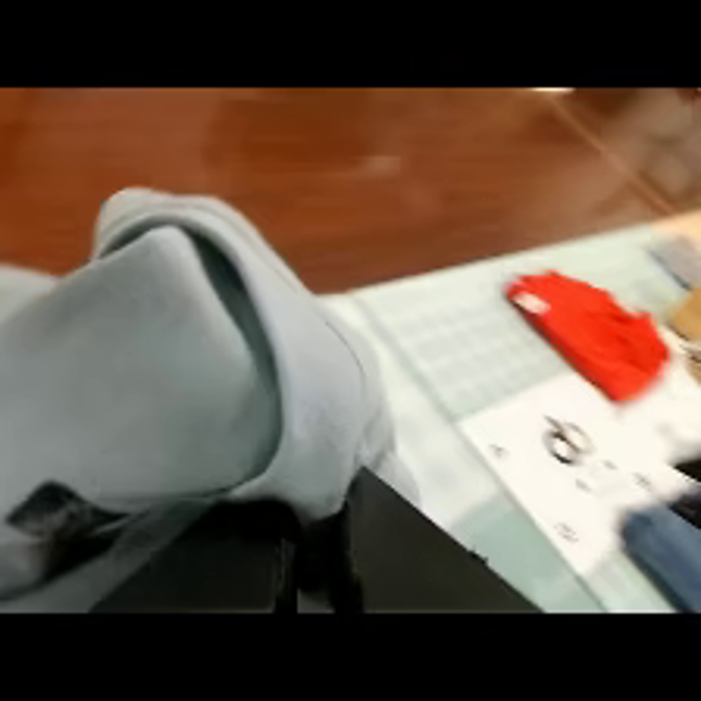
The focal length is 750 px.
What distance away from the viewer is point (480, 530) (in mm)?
876

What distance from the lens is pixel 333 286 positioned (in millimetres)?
1042
